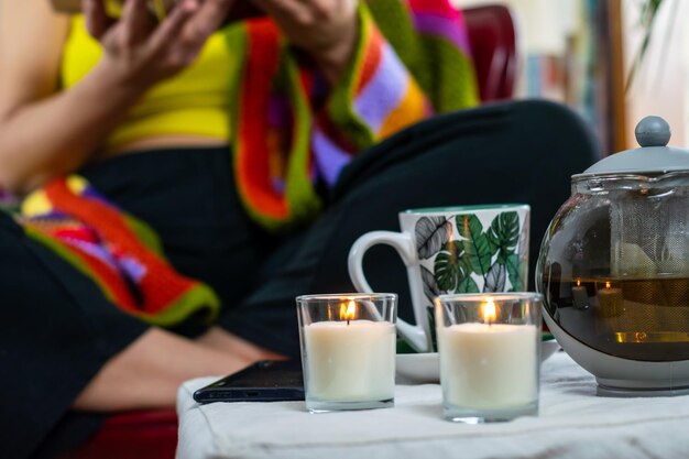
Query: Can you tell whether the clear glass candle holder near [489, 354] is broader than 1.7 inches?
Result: yes
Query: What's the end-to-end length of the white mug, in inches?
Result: 4.8
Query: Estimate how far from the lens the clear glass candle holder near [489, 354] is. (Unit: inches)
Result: 36.2
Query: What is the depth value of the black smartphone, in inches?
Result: 41.0
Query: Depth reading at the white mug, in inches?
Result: 42.7
